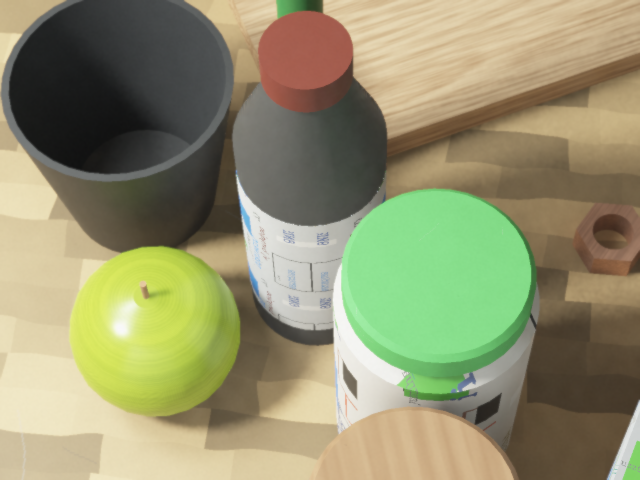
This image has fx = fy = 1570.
Operator: Judging from the image, how far is the jar at x=435, y=311 from the bottle at x=305, y=171?
Robot: approx. 66 mm
Operator: Tell me which of the jar at x=435, y=311 and the cup at x=124, y=115 sits nearer to the lens.
Robot: the jar
Operator: depth check: the bottle at x=305, y=171 vs the spot at pixel x=150, y=219, which is farther
Robot: the spot at pixel x=150, y=219
Operator: How far is the spot at pixel x=158, y=118 from where the picture was taken?
Robot: approx. 666 mm
Operator: is the nut at x=600, y=254 closer than 400 mm to the camera
Robot: no
Operator: Determine the distance from the cup at x=124, y=115 to the spot at pixel x=339, y=478.
Robot: approx. 234 mm
Operator: The spot at pixel x=373, y=408 or the spot at pixel x=130, y=123: which one is farther away from the camera?
Robot: the spot at pixel x=130, y=123
